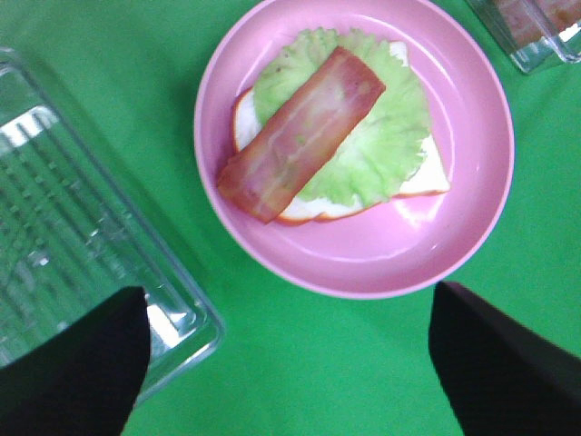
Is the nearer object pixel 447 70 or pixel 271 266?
pixel 271 266

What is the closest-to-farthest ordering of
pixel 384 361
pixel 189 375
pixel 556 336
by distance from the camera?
1. pixel 189 375
2. pixel 384 361
3. pixel 556 336

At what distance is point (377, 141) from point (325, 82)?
0.165ft

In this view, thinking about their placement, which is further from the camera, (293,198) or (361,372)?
(361,372)

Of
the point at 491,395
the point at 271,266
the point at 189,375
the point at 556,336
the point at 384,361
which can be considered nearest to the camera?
the point at 491,395

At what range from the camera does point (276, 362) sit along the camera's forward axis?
0.30 m

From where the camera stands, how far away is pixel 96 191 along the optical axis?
0.928 feet

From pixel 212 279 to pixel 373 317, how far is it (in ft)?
0.37

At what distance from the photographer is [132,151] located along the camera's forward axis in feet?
0.95

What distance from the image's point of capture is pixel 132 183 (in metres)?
0.29

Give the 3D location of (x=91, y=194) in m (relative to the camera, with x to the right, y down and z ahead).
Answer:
(-0.124, -0.002, 0.282)

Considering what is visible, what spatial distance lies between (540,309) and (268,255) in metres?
0.21

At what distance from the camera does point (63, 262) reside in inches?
10.92

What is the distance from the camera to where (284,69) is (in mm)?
283

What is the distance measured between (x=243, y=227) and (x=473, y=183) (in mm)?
164

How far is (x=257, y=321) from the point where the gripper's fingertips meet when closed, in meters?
0.18

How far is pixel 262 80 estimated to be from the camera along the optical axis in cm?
28.1

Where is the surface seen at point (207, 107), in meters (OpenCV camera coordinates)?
(-0.050, -0.055, 0.274)

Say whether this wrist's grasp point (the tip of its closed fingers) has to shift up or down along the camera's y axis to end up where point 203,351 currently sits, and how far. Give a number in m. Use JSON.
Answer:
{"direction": "down", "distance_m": 0.066}

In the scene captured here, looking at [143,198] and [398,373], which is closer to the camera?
[143,198]

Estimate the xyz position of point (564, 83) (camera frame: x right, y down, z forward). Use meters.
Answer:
(0.213, -0.089, 0.350)

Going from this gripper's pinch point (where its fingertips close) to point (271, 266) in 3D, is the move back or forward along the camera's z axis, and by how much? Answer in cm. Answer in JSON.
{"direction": "forward", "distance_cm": 14.6}

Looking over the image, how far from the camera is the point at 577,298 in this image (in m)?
0.34

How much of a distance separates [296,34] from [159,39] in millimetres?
90

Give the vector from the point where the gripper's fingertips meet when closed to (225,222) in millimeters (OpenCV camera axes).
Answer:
(-37, -18, 142)

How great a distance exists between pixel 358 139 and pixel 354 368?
0.15 metres

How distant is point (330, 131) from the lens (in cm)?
28.0
